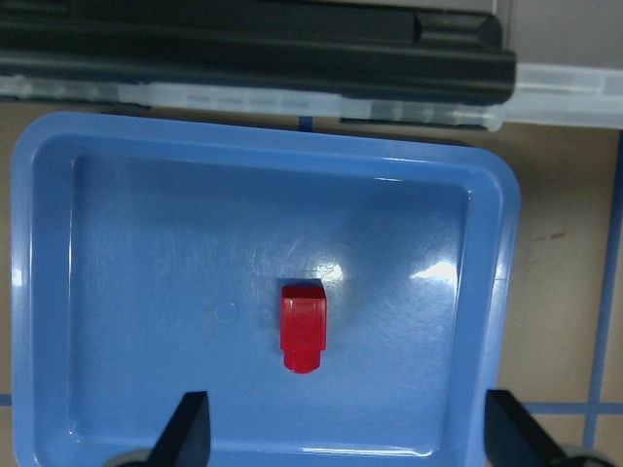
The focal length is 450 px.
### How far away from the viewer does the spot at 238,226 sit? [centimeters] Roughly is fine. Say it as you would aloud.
thirty-three centimetres

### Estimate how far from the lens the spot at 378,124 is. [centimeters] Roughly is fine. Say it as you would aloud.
seventeen centimetres

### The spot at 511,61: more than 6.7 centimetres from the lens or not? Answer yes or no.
yes

